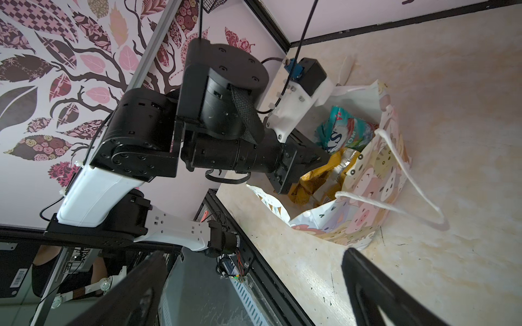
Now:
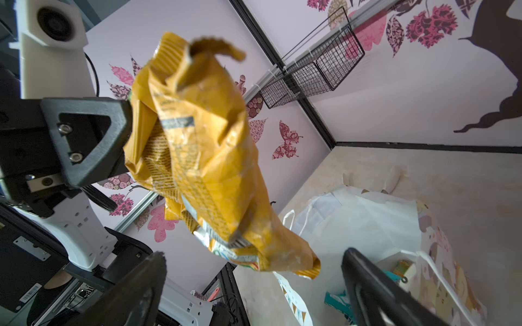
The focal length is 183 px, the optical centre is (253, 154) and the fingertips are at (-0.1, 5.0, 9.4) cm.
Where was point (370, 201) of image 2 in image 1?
[332, 94]
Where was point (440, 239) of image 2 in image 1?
[395, 113]
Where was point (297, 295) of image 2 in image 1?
[271, 197]
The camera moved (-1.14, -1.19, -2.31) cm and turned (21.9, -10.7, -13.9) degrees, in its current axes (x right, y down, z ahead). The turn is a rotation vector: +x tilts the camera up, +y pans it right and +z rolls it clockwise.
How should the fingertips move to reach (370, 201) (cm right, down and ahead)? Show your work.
In image 1: (332, 94)
Lens distortion: small, but non-square pixels can throw off triangulation
Depth by eye ≈ 27.0 cm
Right of the camera ≈ 17.3 cm
Down from the camera ≈ 6.5 cm
From the fingertips = (right, down, depth) − fingertips = (17.3, 6.5, 27.0) − (-0.1, 5.0, 9.4) = (17.4, 1.5, 17.6) cm
Would the fingertips close on that exact spot? no
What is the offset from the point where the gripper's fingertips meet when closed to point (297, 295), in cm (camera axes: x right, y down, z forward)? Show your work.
In image 1: (271, 197)
Lens distortion: small
Without the rotation = (271, 197) rotated by (-21.9, 10.7, 13.9) degrees = (290, 294)
Disparity in x = 290 − 297 = -7 px, too small to triangulate
Depth by eye ≈ 23.4 cm
Right of the camera ≈ 5.6 cm
Down from the camera ≈ 17.0 cm
From the fingertips = (right, down, depth) − fingertips = (5.6, 17.0, 23.4) − (-0.1, 5.0, 9.4) = (5.7, 12.0, 14.0) cm
Would the fingertips close on that exact spot? no
